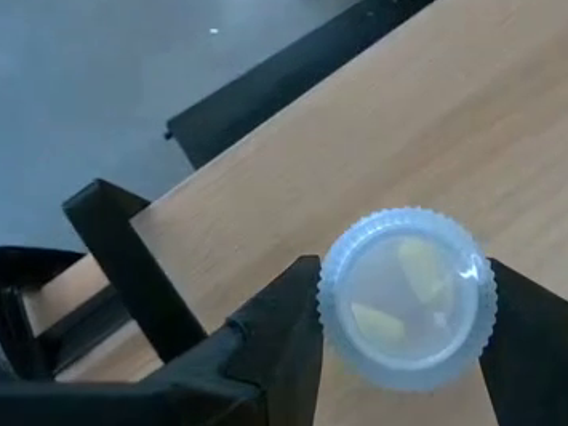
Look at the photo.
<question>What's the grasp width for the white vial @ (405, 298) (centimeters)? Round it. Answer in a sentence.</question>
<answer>The real width of the white vial @ (405, 298) is roughly 3 cm.</answer>
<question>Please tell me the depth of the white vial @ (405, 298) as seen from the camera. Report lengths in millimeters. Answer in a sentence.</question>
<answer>Measured from the camera, the white vial @ (405, 298) is 94 mm away.</answer>
